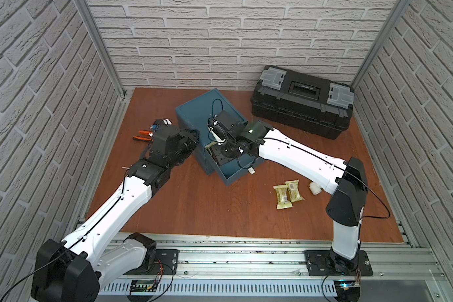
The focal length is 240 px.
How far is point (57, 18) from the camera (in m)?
0.785
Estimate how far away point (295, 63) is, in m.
1.141
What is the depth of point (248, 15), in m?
0.950
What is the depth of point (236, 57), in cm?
111.0
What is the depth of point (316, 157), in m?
0.509
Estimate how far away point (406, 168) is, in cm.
88.3
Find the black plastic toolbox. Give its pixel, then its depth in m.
(306, 102), 0.970 m
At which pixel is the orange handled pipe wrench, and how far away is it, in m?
(148, 134), 0.589 m
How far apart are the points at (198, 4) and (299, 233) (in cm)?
91.2
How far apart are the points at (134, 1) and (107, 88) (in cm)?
43.9
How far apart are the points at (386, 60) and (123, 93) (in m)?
1.236
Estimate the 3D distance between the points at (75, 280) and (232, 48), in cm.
93.8
